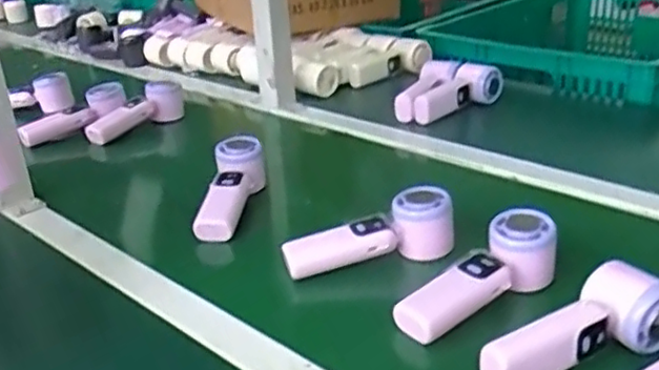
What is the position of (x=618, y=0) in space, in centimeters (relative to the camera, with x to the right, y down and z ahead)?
(72.1, -46.0, 176.5)

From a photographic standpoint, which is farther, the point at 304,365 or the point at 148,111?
the point at 148,111

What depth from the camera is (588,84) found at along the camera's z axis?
1.133 metres

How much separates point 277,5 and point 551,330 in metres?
0.713

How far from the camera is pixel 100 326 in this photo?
2.356ft

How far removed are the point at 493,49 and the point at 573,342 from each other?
32.78 inches

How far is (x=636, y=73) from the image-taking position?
1080 millimetres

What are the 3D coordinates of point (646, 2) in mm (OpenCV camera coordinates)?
(816, -469, 1822)

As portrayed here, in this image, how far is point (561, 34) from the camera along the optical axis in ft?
5.660

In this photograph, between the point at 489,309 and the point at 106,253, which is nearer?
the point at 489,309

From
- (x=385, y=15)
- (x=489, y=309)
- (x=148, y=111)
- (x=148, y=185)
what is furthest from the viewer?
(x=148, y=185)

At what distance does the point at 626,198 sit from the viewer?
2.565 feet

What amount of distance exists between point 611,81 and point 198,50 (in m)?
0.738

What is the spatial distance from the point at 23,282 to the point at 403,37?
2.750 feet

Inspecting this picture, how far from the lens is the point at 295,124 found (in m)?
1.131

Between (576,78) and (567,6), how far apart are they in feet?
2.053

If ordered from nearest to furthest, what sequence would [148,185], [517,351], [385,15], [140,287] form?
[517,351]
[140,287]
[385,15]
[148,185]

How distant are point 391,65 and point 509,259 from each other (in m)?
0.683

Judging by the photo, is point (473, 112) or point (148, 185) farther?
point (148, 185)

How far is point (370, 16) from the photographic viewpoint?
55.52 inches

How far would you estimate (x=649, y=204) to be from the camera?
76.2 cm

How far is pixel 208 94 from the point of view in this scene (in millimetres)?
1237

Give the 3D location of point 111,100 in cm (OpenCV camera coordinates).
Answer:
(-34.5, -13.4, 110.4)
